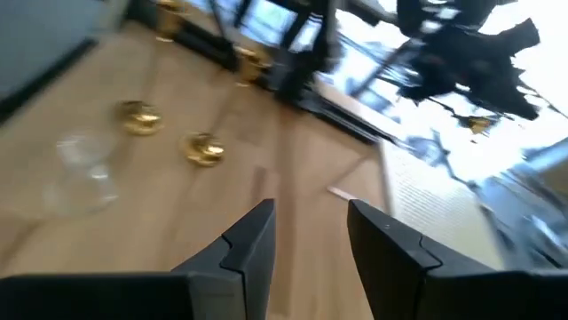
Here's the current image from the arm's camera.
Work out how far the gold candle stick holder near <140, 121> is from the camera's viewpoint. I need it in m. About 0.426 meters
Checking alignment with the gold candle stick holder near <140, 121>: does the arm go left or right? Left
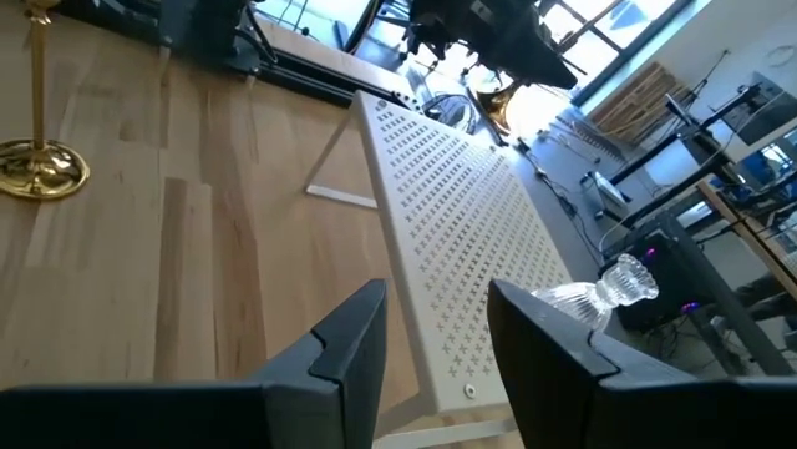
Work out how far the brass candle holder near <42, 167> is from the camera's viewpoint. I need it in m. About 0.337 meters
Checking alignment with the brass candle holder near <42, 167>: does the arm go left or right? Left
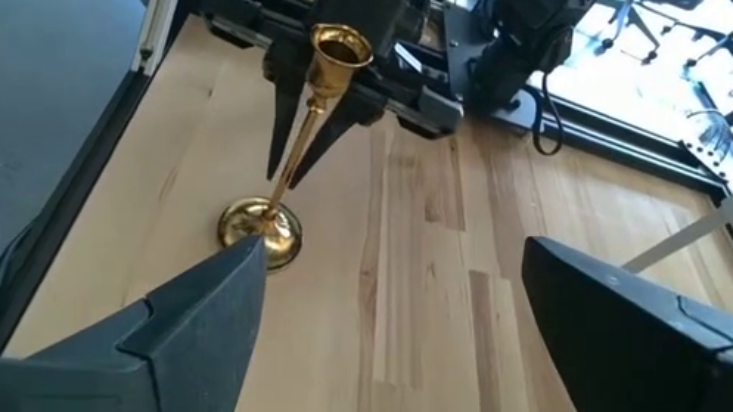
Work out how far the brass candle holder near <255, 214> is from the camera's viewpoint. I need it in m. About 0.382 meters
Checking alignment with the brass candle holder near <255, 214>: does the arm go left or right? Left
